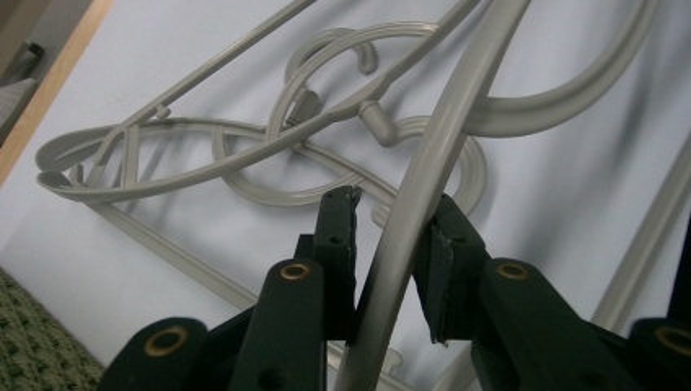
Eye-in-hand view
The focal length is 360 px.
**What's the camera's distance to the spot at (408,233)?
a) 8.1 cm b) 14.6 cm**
a)

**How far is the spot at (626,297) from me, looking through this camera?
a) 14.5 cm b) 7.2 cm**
a)

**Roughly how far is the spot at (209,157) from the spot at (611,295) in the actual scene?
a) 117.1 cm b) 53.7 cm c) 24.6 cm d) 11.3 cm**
c)

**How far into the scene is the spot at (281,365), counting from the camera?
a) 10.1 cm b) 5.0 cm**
b)

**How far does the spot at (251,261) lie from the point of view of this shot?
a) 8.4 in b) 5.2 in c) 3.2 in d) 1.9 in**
a)

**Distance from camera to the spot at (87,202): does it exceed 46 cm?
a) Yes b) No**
b)

